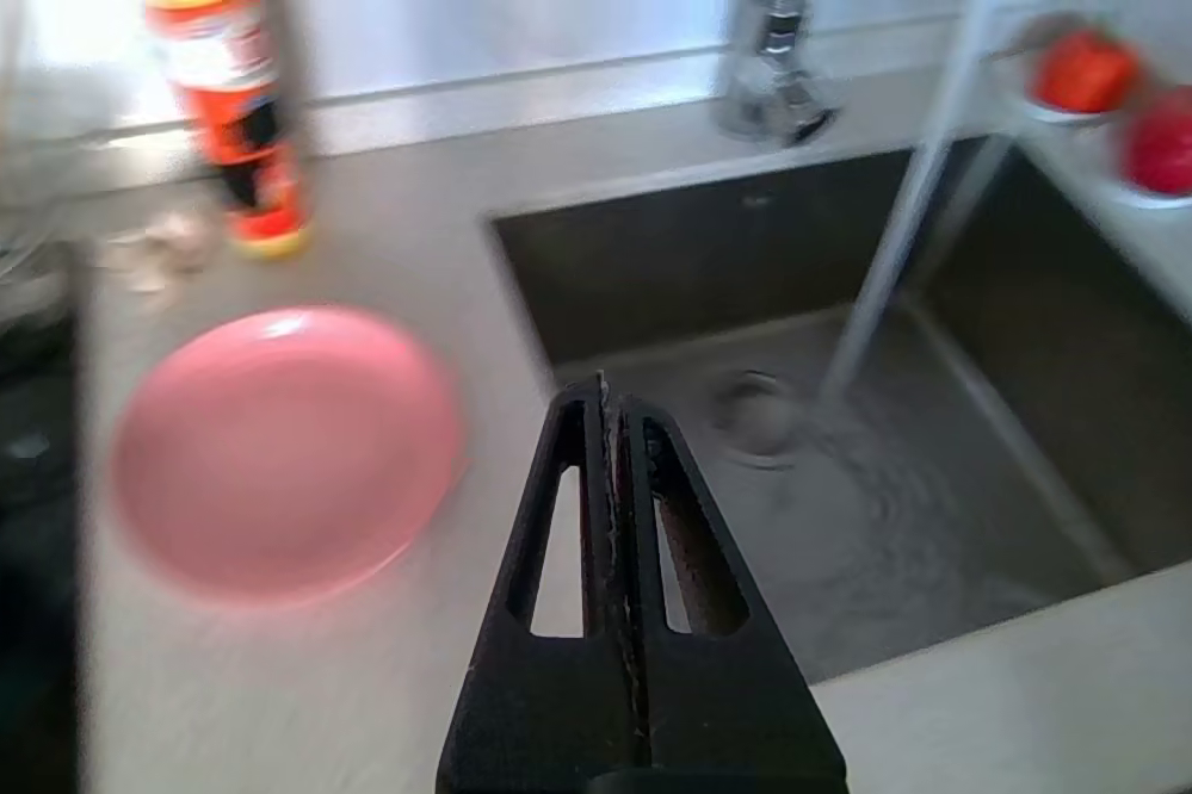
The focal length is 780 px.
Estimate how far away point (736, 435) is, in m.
0.743
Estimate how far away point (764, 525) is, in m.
0.691
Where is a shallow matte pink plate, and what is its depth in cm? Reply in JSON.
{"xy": [291, 436], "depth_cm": 48.9}
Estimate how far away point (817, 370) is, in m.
0.794
